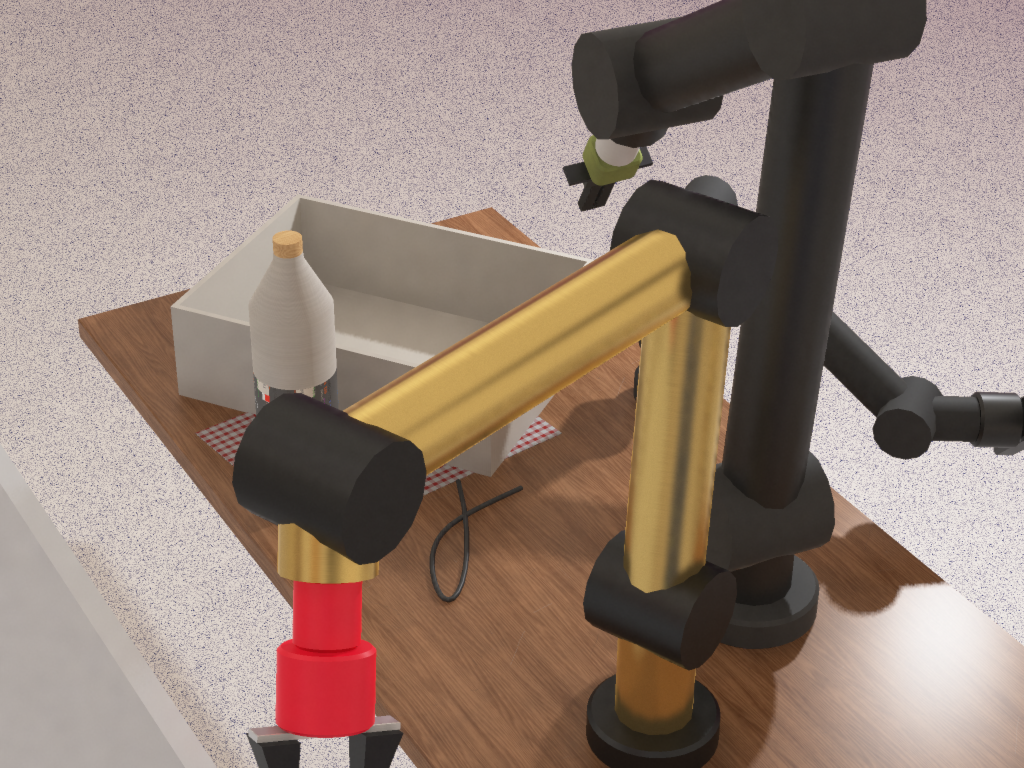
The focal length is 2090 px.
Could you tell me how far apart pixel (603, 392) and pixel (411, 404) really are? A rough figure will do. 1.0 metres
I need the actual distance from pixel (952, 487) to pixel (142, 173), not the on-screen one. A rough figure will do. About 1.9 metres.
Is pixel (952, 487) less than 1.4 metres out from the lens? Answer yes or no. no
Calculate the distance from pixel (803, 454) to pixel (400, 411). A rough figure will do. Best guess: 0.6 metres.
